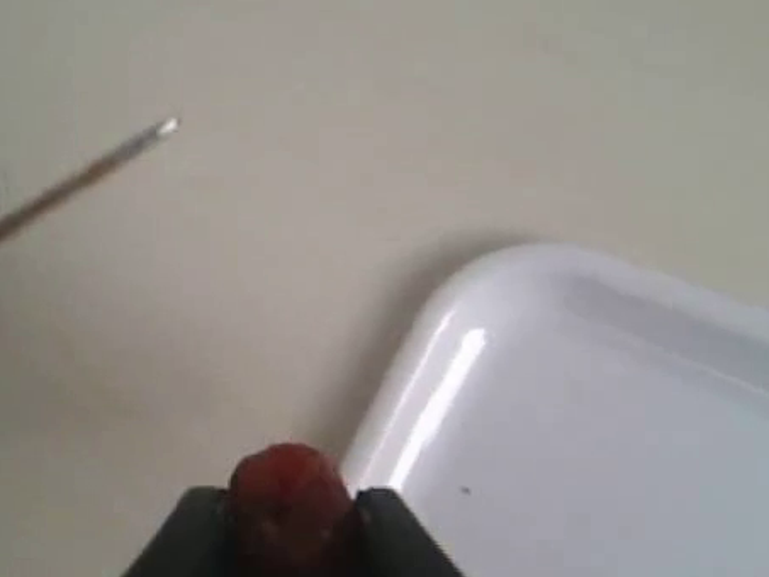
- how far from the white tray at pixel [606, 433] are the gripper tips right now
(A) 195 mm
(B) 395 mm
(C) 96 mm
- (C) 96 mm
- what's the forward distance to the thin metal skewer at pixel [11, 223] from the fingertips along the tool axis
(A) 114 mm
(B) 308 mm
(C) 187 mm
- (C) 187 mm
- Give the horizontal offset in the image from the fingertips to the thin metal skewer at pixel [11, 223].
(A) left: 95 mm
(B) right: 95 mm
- (A) left: 95 mm
